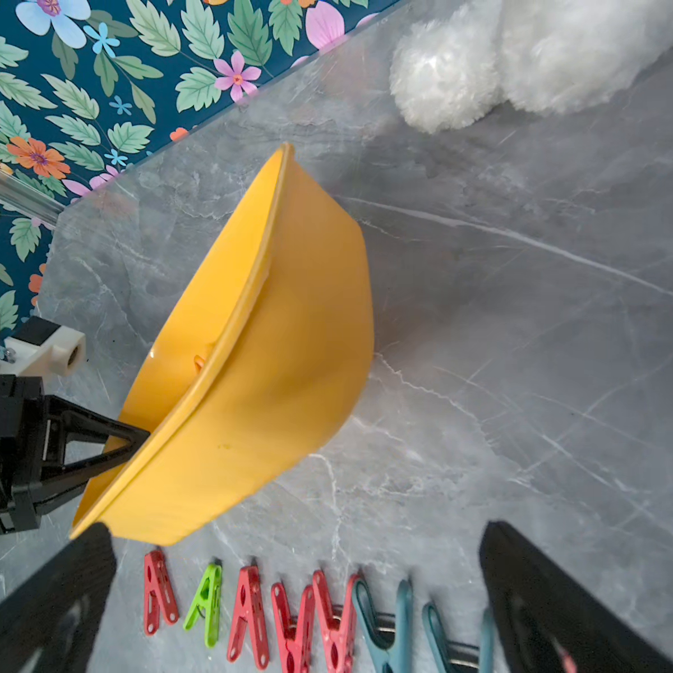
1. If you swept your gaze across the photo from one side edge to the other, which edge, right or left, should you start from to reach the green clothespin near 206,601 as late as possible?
right
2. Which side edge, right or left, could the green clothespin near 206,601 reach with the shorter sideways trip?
left
